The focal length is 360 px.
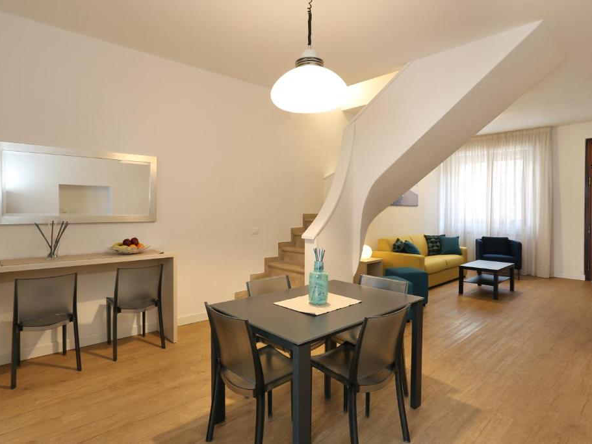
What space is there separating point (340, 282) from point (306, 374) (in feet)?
4.16

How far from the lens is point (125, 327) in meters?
3.70

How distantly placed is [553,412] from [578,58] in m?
3.50

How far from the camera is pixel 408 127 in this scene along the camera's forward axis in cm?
380

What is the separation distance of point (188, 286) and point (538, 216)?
6.48 metres

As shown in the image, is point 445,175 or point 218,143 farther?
point 445,175

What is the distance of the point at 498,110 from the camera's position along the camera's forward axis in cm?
395

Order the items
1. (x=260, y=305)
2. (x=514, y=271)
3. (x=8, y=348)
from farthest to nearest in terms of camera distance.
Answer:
1. (x=514, y=271)
2. (x=8, y=348)
3. (x=260, y=305)

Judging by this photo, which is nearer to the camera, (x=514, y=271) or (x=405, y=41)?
(x=405, y=41)

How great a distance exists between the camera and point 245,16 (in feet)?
9.61

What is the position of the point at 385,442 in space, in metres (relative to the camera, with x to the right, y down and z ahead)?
(0.51, 1.26, 2.09)

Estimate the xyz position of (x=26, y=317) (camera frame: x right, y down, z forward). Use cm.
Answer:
(-209, 74, 275)

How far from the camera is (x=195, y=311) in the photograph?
13.6ft

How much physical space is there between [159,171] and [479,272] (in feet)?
16.2

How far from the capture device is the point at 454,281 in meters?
6.76

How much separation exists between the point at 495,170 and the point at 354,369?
6946 millimetres

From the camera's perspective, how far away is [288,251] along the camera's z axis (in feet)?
15.6

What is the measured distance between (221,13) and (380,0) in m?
1.24

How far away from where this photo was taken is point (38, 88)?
311cm

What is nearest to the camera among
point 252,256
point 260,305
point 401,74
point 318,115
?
point 260,305

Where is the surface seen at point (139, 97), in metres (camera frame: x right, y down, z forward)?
(-1.60, -1.27, 3.66)

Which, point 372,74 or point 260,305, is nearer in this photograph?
point 260,305

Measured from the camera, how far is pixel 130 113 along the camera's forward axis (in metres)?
3.61
